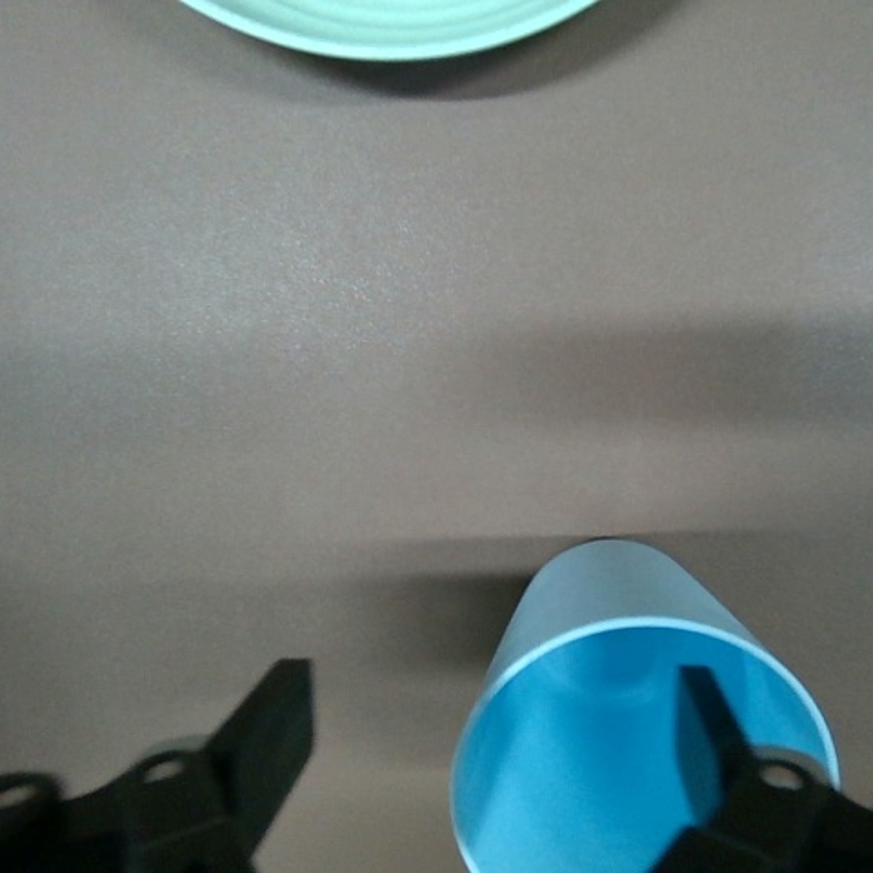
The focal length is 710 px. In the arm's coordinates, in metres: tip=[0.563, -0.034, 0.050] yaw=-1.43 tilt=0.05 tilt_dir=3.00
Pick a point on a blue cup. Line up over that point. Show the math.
Blue cup: at (566, 773)
Going straight down, the gripper lands at: (494, 710)
Error right in the image ~ 0.018 m
Error up in the image ~ -0.032 m
Image right, in the arm's axes = (cos(yaw), sin(yaw)) = (cos(-1.43), sin(-1.43)) = (0.140, -0.990)
Image up, in the arm's axes = (-sin(yaw), cos(yaw)) = (0.990, 0.140)
Move = error right * image right + error up * image up = 0.018 * (0.140, -0.990) + (-0.032) * (0.990, 0.140) = (-0.029, -0.022) m
New position = tip + move = (0.563, -0.034) + (-0.029, -0.022) = (0.534, -0.056) m
Distance to move = sqrt((-0.029)**2 + (-0.022)**2) = 0.036 m
Already lined up (within 0.02 m)? 0.036 >= 0.02, so no
